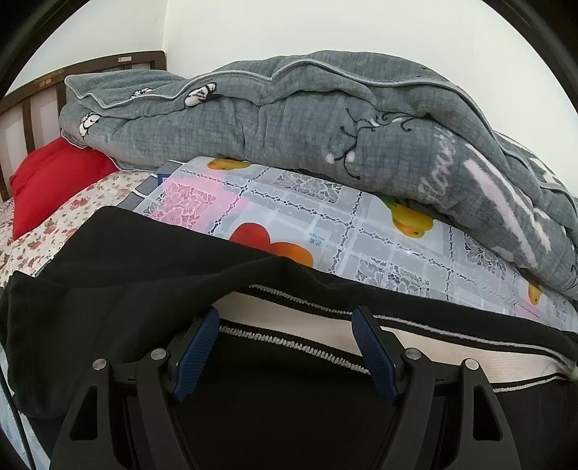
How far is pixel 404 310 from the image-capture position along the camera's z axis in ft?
0.442

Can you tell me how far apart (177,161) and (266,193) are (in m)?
0.165

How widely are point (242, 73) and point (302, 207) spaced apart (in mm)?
244

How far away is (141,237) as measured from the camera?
17.0 centimetres

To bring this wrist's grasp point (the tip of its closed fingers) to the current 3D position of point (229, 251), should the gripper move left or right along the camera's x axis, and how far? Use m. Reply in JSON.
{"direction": "left", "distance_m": 0.043}

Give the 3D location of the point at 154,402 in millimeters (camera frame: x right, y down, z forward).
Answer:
(-41, 47, 47)

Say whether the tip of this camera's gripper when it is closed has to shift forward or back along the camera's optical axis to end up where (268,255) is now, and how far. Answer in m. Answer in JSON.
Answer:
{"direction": "forward", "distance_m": 0.031}

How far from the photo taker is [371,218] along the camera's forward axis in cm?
22.2

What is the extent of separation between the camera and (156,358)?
2.68 inches

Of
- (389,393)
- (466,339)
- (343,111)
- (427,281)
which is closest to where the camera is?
(389,393)

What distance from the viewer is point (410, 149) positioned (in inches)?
7.70

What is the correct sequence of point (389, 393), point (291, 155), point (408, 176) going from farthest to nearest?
point (291, 155) → point (408, 176) → point (389, 393)

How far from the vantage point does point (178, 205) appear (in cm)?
23.0

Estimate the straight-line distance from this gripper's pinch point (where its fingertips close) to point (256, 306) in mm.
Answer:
18

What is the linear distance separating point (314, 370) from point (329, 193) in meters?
0.191

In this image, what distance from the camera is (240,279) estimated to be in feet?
0.392

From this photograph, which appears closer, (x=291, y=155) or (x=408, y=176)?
(x=408, y=176)

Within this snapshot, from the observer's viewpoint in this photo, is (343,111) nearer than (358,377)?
No

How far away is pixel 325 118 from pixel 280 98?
7.9cm

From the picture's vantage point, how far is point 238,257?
6.26 inches

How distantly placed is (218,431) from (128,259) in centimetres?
15.0

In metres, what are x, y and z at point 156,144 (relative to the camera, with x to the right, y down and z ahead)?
(-0.217, -0.175, 0.293)

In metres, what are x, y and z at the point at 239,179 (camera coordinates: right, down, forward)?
(-0.058, -0.085, 0.258)

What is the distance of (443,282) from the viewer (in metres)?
0.177

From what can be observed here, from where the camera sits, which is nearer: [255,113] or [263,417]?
[263,417]

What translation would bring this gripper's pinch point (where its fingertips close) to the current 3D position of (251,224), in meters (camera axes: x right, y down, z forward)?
(-0.034, -0.059, 0.087)

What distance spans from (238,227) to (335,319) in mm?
131
